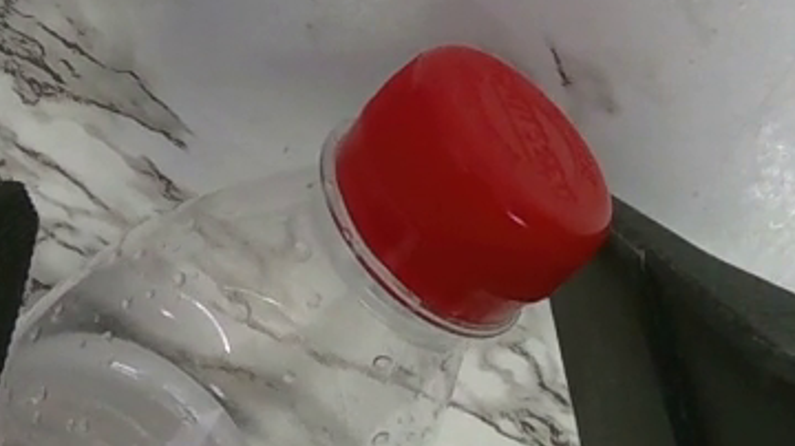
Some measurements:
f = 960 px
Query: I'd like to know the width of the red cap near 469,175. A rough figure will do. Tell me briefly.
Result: It's about 3 centimetres across.
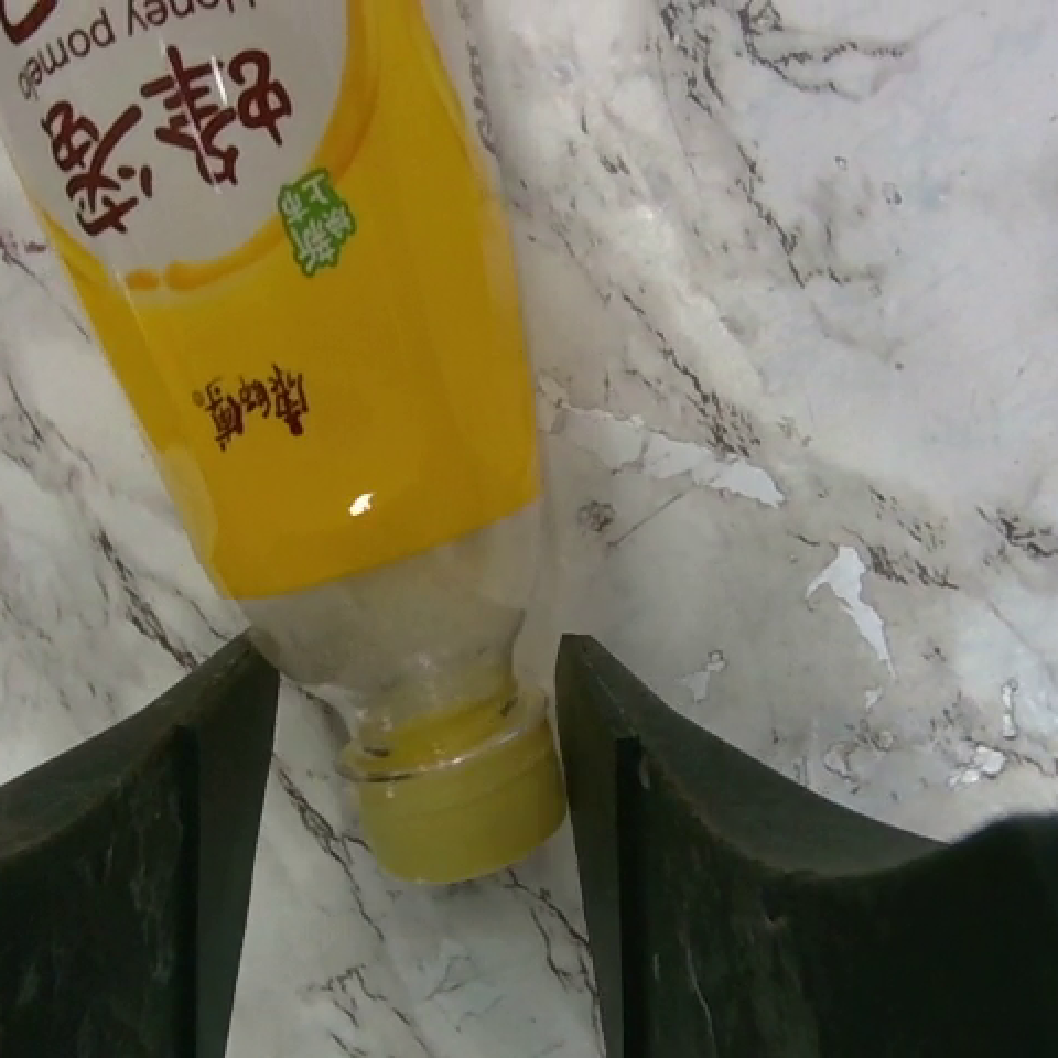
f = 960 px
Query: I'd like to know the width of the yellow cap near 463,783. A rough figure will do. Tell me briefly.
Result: It's about 3 centimetres across.
